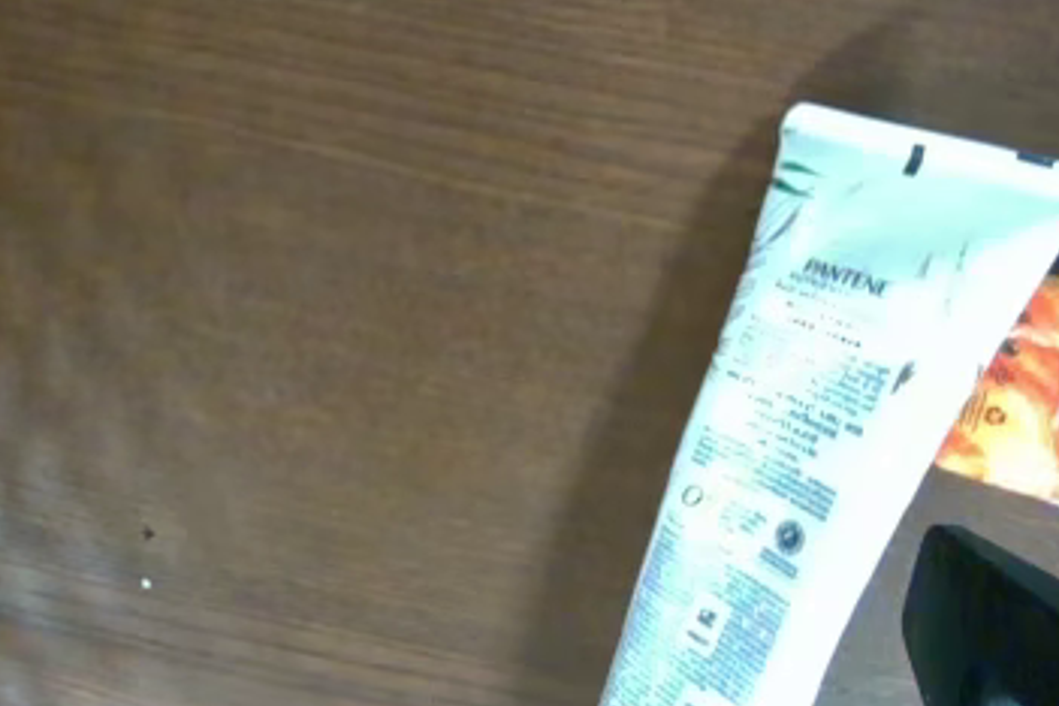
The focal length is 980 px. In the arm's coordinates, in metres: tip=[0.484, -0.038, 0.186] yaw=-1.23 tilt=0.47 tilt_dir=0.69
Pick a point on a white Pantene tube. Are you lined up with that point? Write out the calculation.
White Pantene tube: pixel (915, 224)
Spot straight below the gripper: (539, 346)
Gap right in the picture ~ 0.091 m
Gap up in the picture ~ 0.037 m
Picture right, in the arm's axes = (cos(yaw), sin(yaw)) = (cos(-1.23), sin(-1.23)) = (0.334, -0.942)
Picture up, in the arm's axes = (-sin(yaw), cos(yaw)) = (0.942, 0.334)
Move = gap right * picture right + gap up * picture up = 0.091 * (0.334, -0.942) + 0.037 * (0.942, 0.334) = (0.065, -0.073) m
Target = tip + move = (0.484, -0.038) + (0.065, -0.073) = (0.549, -0.111) m
Distance to move = sqrt(0.065**2 + (-0.073)**2) = 0.098 m
Lined up (within 0.02 m)? 0.098 >= 0.02, so no
